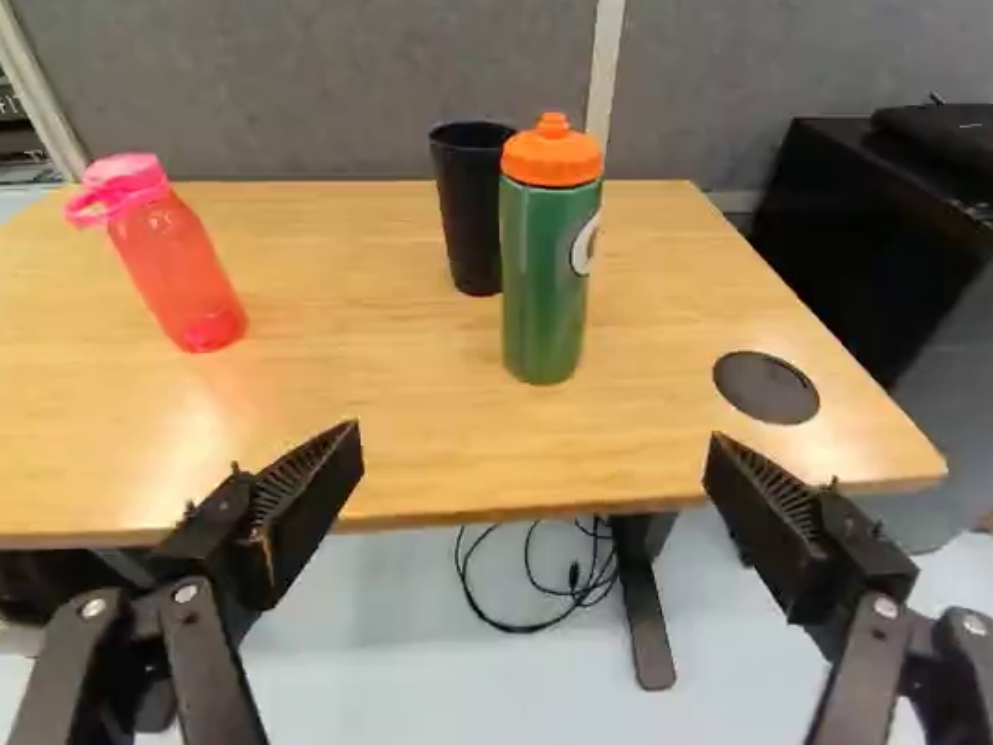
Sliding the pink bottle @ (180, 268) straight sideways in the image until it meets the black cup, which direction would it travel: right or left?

Right.

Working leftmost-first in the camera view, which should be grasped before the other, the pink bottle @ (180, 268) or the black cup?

The pink bottle.

